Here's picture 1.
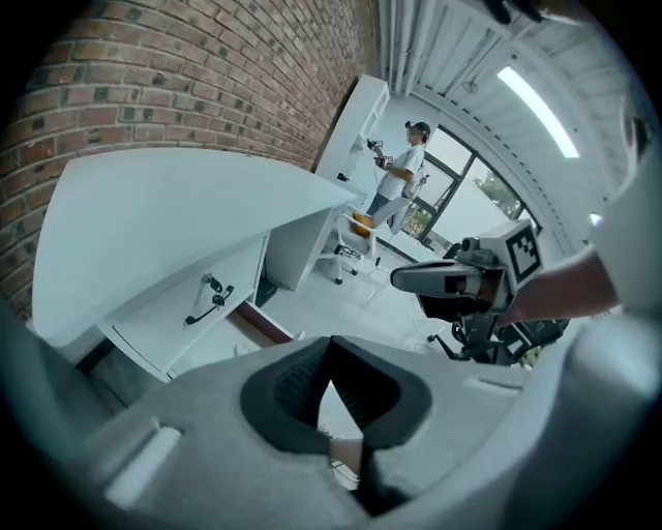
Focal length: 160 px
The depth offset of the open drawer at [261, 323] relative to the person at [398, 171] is -833 mm.
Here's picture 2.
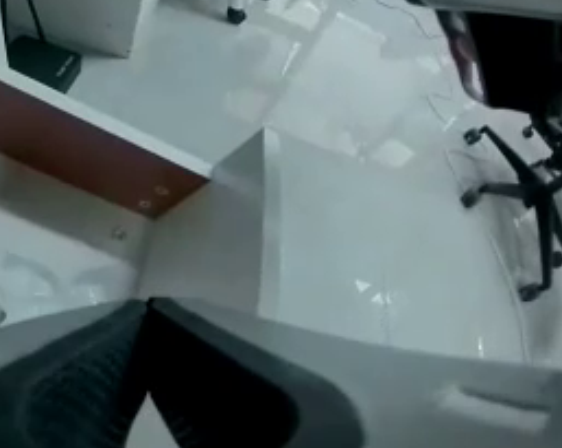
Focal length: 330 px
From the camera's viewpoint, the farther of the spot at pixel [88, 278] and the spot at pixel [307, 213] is the spot at pixel [307, 213].
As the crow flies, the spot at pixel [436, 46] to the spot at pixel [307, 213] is 1760 mm.
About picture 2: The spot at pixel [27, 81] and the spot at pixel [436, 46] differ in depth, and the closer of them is the spot at pixel [27, 81].
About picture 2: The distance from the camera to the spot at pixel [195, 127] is 720 mm.
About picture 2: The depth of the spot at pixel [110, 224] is 259 mm.
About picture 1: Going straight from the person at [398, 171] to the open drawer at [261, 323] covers 1610 mm.
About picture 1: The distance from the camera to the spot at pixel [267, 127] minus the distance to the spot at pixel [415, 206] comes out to -2279 mm.
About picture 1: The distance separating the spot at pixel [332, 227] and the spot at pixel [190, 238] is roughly 1063 mm.
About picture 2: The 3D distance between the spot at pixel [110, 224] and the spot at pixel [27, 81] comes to 143 mm.
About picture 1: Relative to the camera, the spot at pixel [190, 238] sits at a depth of 116 mm.
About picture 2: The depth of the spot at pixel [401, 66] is 1448 mm.
